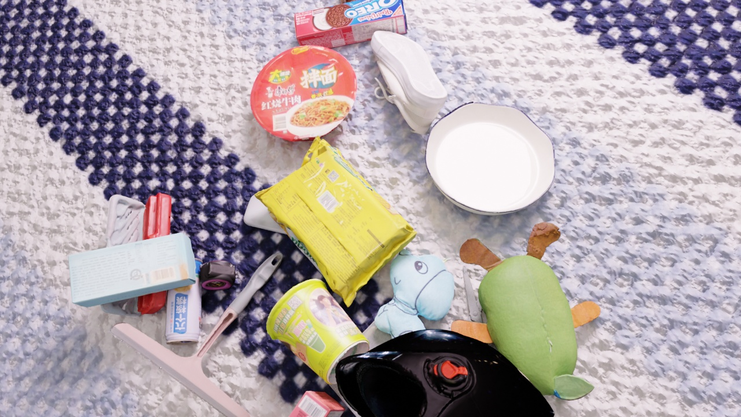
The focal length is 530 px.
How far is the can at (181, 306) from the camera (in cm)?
85.7
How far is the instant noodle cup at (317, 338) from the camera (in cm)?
76.4
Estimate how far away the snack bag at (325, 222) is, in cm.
83.4
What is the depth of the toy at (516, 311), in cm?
75.6
